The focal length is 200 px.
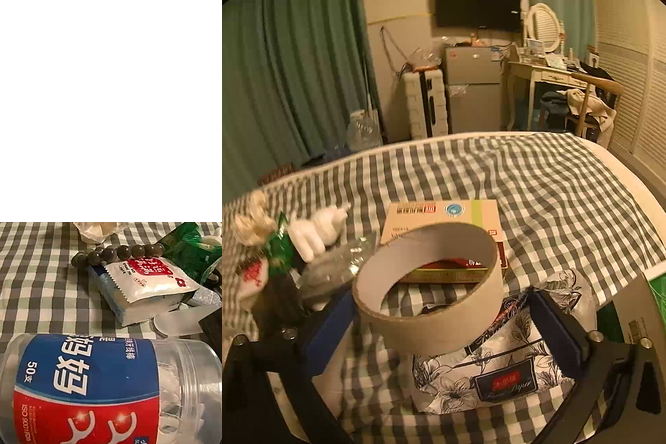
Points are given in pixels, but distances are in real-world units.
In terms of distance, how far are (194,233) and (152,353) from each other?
0.151 meters

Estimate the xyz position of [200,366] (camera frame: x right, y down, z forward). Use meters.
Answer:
(0.038, 0.014, 0.079)

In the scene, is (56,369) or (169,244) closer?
(56,369)

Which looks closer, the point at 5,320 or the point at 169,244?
the point at 5,320

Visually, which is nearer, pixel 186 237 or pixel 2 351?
pixel 2 351

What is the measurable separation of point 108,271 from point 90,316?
3.8 centimetres

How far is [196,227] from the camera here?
170 mm

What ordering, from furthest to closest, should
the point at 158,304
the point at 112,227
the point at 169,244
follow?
the point at 112,227
the point at 169,244
the point at 158,304

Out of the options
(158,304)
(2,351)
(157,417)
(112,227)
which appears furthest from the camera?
(112,227)

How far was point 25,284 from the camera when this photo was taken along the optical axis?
0.164m

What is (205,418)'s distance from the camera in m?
0.069

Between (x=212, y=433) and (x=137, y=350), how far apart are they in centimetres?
4.9

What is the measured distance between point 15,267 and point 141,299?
0.424 ft

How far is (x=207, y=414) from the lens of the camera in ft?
0.227

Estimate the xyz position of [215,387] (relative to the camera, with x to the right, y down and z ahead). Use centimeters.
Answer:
(4.3, 2.3, 7.3)

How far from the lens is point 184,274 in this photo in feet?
0.511

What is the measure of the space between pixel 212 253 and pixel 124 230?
0.124 metres

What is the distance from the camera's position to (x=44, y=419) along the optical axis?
0.069 metres

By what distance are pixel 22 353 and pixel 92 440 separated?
4.7 cm

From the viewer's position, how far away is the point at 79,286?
6.64 inches

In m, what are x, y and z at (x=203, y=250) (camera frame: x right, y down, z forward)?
(0.080, -0.071, 0.149)

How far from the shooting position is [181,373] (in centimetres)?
7.7

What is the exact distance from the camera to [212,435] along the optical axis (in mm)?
68
